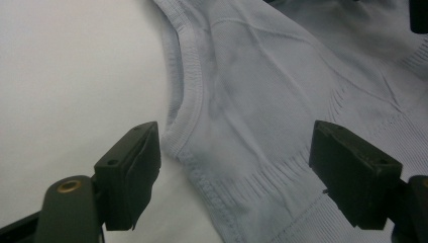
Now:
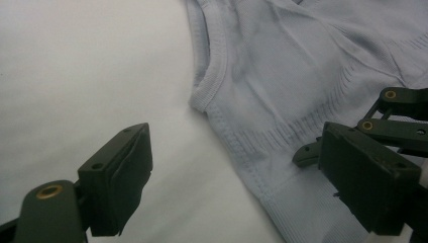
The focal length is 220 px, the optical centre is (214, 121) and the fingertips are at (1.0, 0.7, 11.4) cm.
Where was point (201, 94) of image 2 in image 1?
[172, 139]
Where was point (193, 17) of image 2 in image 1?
[167, 45]
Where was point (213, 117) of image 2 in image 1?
[187, 165]
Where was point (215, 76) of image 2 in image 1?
[188, 116]
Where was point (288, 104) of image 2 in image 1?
[273, 142]
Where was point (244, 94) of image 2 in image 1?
[223, 133]
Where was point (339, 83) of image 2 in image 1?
[331, 110]
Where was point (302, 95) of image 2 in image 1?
[288, 131]
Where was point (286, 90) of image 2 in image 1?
[270, 126]
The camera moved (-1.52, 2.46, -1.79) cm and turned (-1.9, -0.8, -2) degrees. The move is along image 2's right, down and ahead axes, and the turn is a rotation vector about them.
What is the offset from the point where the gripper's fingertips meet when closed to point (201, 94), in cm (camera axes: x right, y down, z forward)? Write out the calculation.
Same point in image 1: (172, 139)
Lens distortion: small
With the camera's turn undone = (172, 139) rotated by (1.9, 0.8, 2) degrees = (175, 130)
Parallax in y = 130 - 94 = 36 px
Pixels from centre = 130 - 121 = 9 px
Depth = (focal length * move down - pixels from centre * move ahead) / parallax = (220 * 2.46 - 9 * (-1.79)) / 36 = (541.2 - (-16.11)) / 36 = 557.31 / 36 = 15.5 cm
Right of the camera = (x - centre x) * depth / focal length = (201 - 214) * 15.5 / 220 = -0.9 cm
Down from the camera = (y - centre y) * depth / focal length = (94 - 121) * 15.5 / 220 = -1.9 cm
From the fingertips = (right, down, depth) - fingertips = (-0.9, -1.9, 15.5) - (1.0, 0.7, 11.4) = (-1.9, -2.6, 4.1) cm
Between the fingers? no
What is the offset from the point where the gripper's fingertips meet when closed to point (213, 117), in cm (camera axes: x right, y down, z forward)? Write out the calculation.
Same point in image 1: (187, 165)
Lens distortion: small
With the camera's turn undone = (187, 165) rotated by (1.9, 0.8, 2) degrees = (189, 156)
Parallax in y = 156 - 117 = 39 px
Pixels from centre = 156 - 121 = 35 px
Depth = (focal length * move down - pixels from centre * move ahead) / parallax = (220 * 2.46 - 35 * (-1.79)) / 39 = (541.2 - (-62.65)) / 39 = 603.85 / 39 = 15.5 cm
Right of the camera = (x - centre x) * depth / focal length = (213 - 214) * 15.5 / 220 = -0.1 cm
Down from the camera = (y - centre y) * depth / focal length = (117 - 121) * 15.5 / 220 = -0.3 cm
From the fingertips = (right, down, depth) - fingertips = (-0.1, -0.3, 15.5) - (1.0, 0.7, 11.4) = (-1.1, -1.0, 4.1) cm
Between the fingers? no
